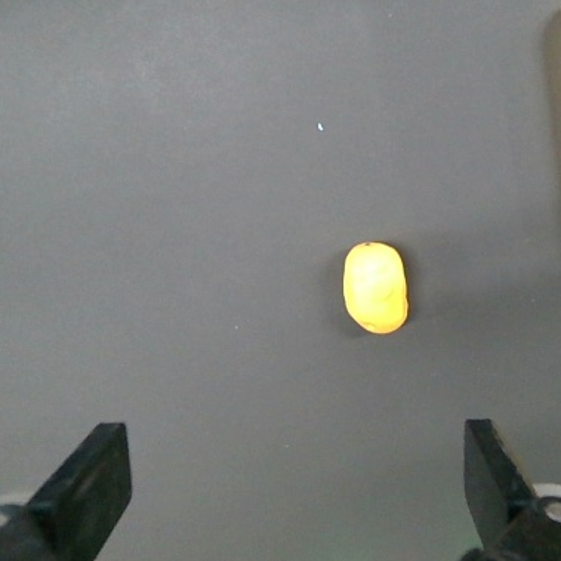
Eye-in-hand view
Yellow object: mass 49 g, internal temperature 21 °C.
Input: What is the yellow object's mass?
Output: The yellow object's mass is 49 g.
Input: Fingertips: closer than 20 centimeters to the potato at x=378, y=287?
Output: no
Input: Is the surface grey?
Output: Yes, the surface is grey.
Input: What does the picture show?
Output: A rounded, oblong yellow object lies on a plain grey surface, with two dark gripper fingers at the bottom corners.
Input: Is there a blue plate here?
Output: No, there isn't.
